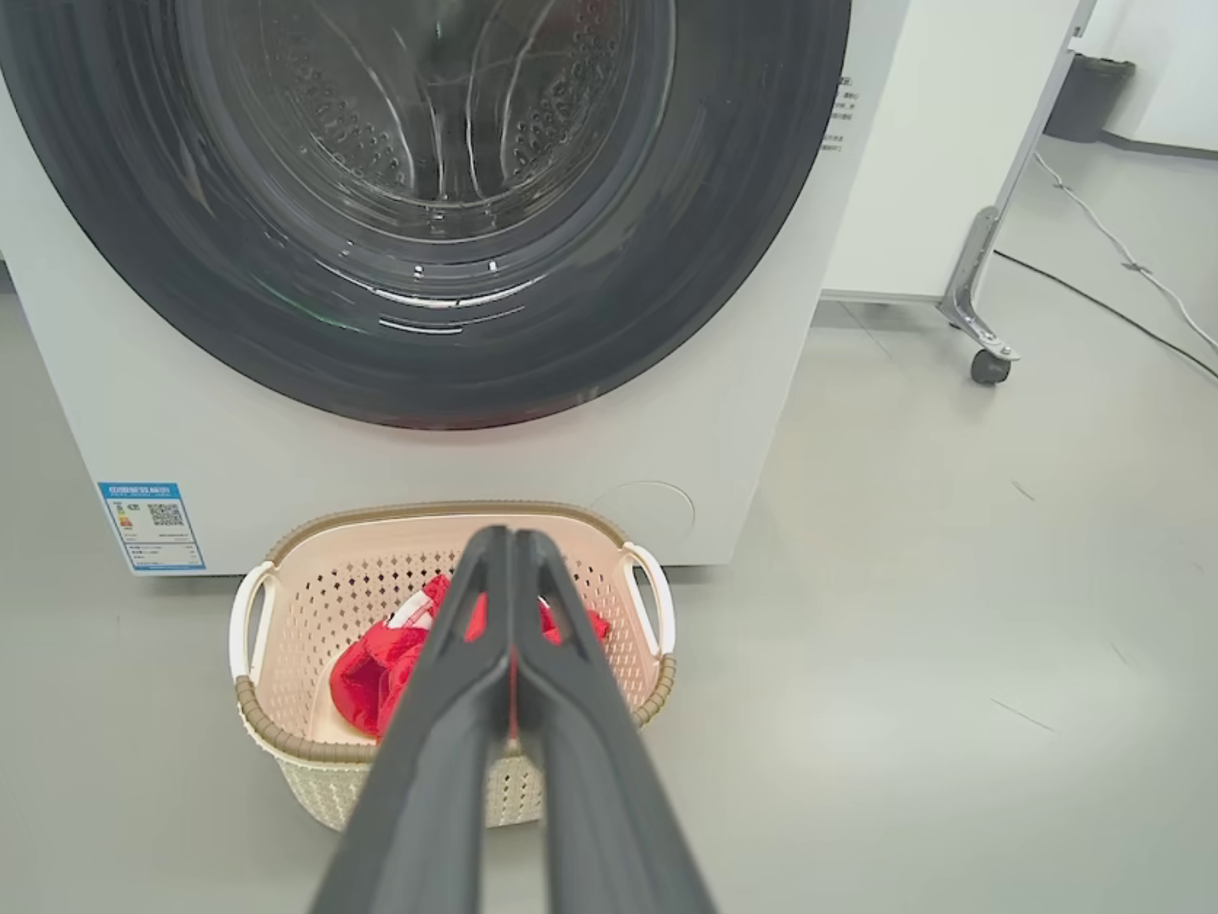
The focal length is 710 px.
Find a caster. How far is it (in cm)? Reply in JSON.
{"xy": [987, 366], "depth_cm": 111.6}
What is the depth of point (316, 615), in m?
0.574
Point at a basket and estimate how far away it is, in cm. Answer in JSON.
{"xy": [332, 580], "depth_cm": 57.5}
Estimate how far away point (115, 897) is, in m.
0.461
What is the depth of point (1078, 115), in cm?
269.5
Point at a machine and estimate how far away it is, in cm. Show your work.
Location: (417, 165)
Edge pixels: (3, 247), (831, 247)
Size in pixels = 831 - 3 = 828 px
Real size ≈ 56.8 cm
Depth = focal length · real size / size in pixels = 710 · 56.8 / 828 = 48.7 cm
